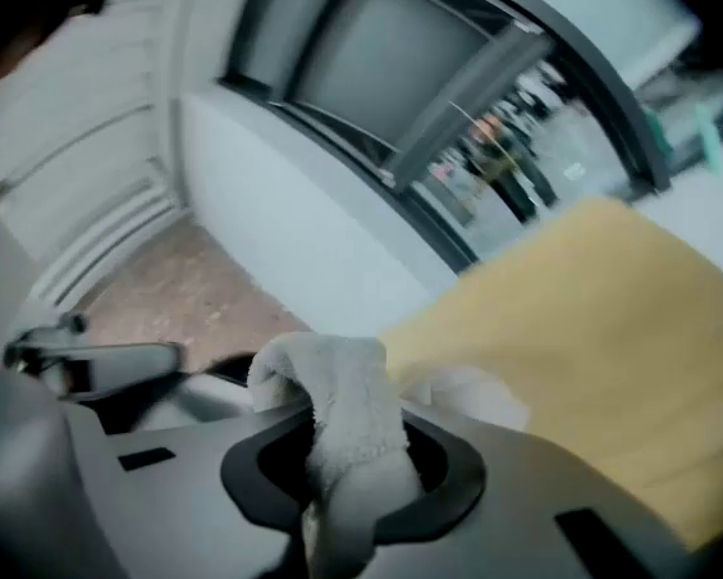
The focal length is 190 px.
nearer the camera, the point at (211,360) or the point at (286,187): point at (286,187)
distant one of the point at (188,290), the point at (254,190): point at (188,290)
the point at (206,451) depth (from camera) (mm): 41
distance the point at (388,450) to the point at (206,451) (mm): 65
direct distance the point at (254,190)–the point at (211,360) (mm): 1162
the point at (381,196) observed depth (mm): 822
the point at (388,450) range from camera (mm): 59
